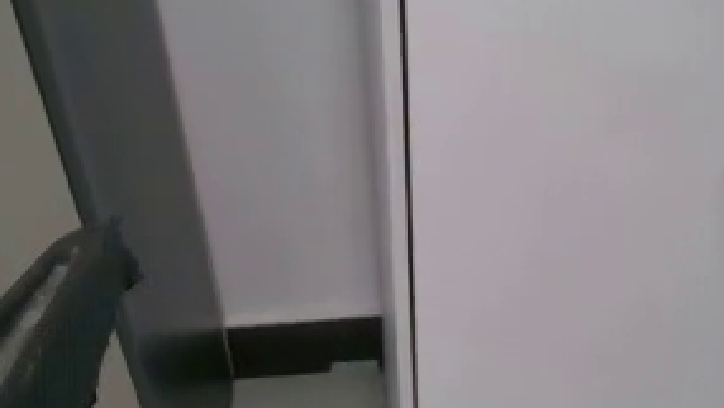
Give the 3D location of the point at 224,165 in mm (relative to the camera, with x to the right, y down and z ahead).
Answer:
(-125, -33, 768)

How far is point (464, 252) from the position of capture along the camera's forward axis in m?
0.51

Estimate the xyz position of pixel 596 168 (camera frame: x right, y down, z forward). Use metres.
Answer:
(0.138, -0.020, 0.488)

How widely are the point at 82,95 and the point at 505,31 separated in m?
0.23

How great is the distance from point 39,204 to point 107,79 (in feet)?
0.31

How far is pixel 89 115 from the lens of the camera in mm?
481

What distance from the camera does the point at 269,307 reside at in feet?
2.79

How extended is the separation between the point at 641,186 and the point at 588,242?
47mm

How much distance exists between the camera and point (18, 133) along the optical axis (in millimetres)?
454

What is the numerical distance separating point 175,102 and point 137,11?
0.12m

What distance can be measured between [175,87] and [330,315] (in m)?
0.28

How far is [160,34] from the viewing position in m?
0.68

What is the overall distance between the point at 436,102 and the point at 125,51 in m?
0.23

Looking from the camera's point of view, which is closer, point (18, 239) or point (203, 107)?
point (18, 239)

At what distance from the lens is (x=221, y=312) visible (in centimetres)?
82.0

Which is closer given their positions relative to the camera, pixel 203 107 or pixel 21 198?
pixel 21 198

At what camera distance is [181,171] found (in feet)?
2.33

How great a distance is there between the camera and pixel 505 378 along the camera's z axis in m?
0.57

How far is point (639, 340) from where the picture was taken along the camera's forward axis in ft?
1.84

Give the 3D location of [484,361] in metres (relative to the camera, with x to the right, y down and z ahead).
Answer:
(0.085, 0.108, 0.560)
